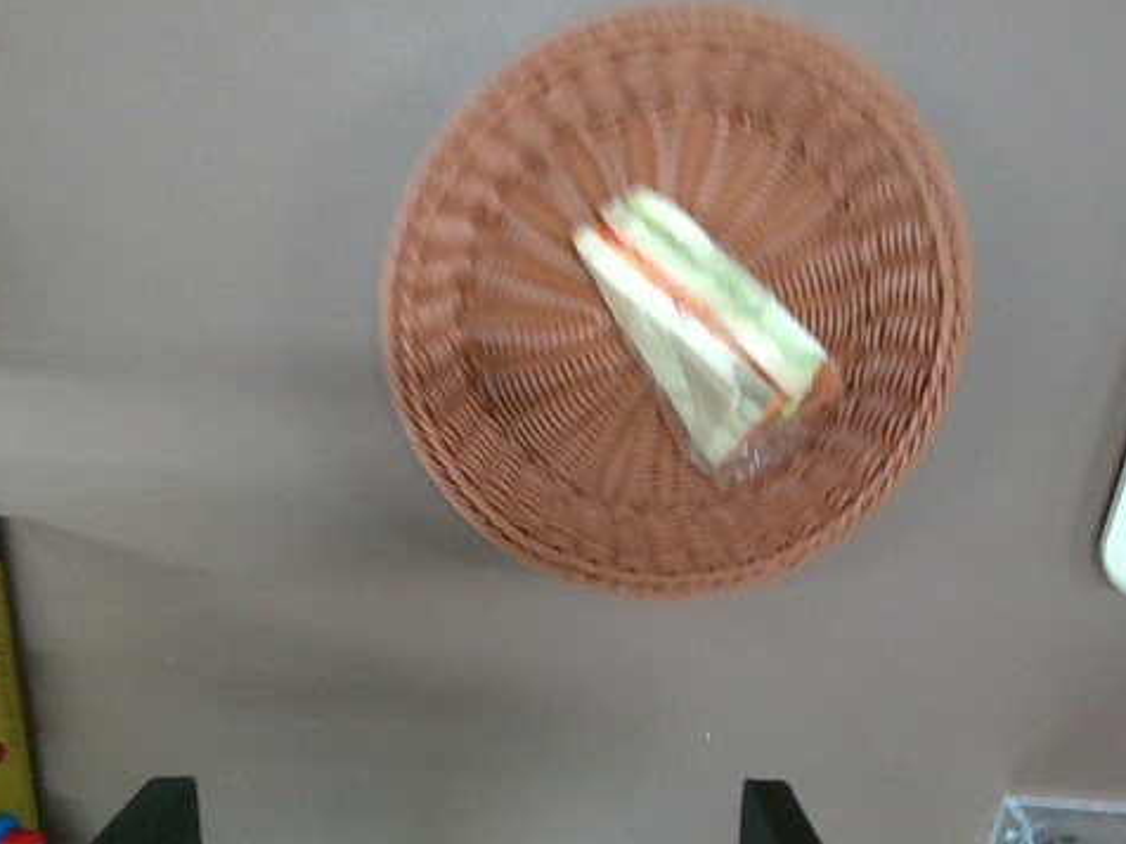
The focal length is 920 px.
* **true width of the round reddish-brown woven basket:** 28.7 centimetres
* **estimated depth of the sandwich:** 41.0 centimetres
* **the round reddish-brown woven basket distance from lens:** 50.5 centimetres
